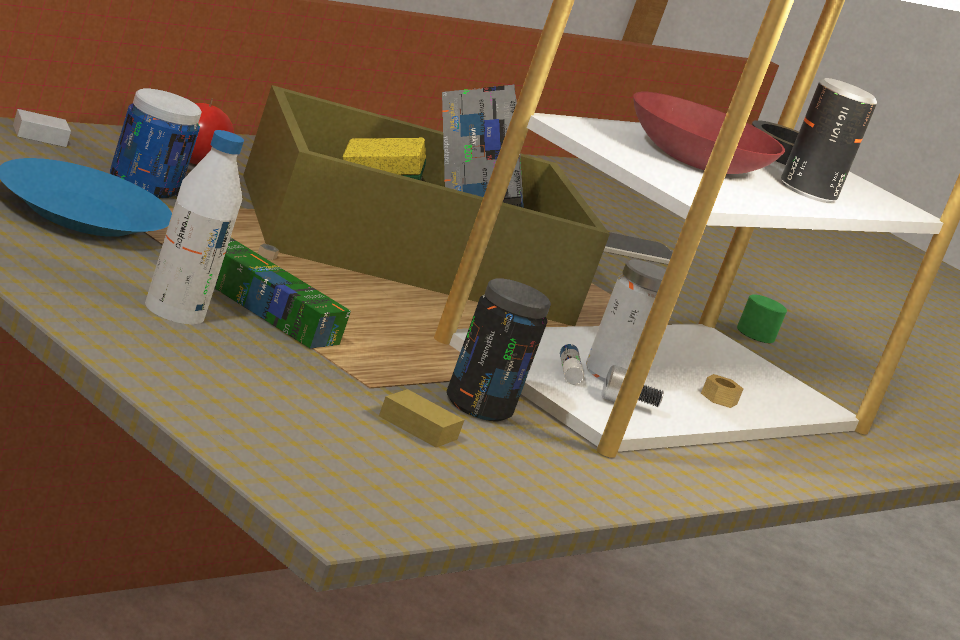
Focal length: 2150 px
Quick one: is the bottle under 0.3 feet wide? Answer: yes
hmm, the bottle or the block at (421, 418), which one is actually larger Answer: the bottle
